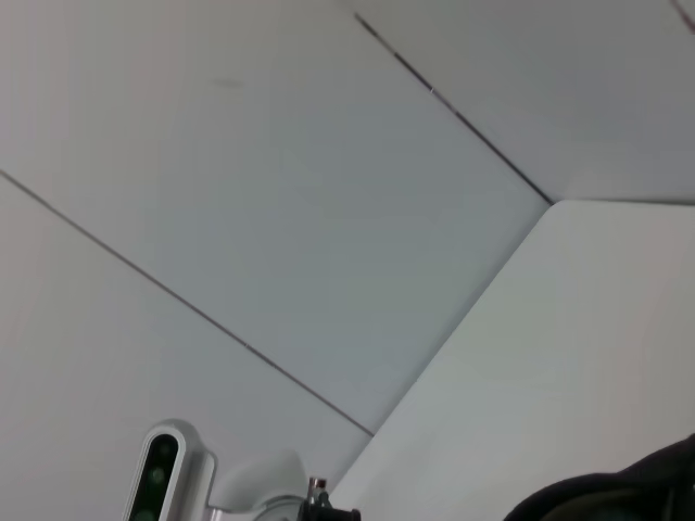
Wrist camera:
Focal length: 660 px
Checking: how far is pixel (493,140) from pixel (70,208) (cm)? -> 51.2 cm
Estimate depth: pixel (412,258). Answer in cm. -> 84.8 cm
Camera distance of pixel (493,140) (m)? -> 0.840 m
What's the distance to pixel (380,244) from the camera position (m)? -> 0.834 m
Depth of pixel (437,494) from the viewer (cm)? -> 68.7 cm
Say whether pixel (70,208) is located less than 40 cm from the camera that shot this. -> no
